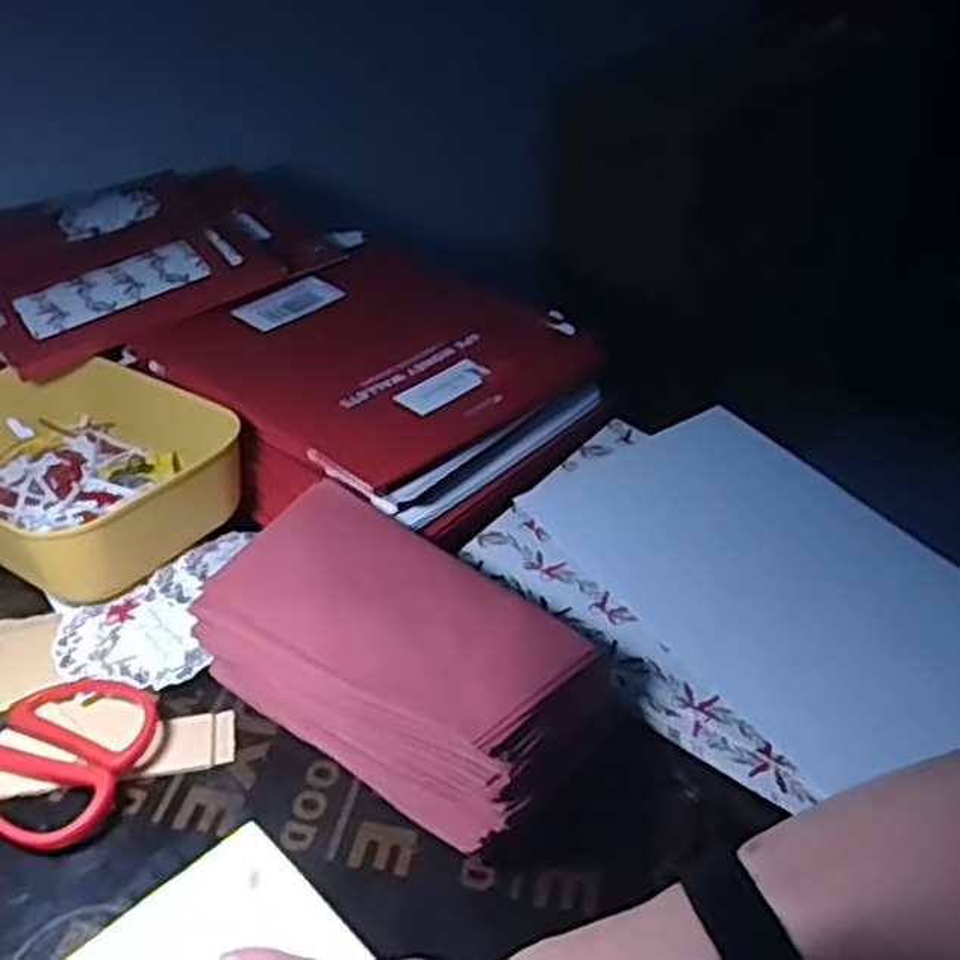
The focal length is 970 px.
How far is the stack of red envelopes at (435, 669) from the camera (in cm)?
46.5
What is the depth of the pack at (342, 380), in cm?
61.9
